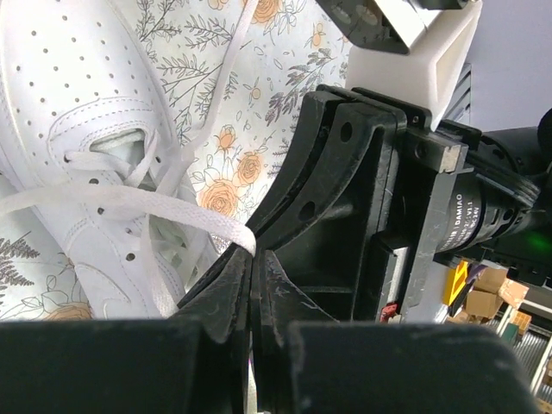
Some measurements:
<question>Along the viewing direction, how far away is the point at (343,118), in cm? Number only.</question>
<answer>13.8</answer>
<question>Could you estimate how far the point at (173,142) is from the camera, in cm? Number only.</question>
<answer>20.8</answer>
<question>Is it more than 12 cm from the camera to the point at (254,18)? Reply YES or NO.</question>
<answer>YES</answer>
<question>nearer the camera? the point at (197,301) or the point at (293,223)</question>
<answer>point at (197,301)</answer>
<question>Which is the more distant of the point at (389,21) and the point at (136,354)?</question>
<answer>point at (389,21)</answer>
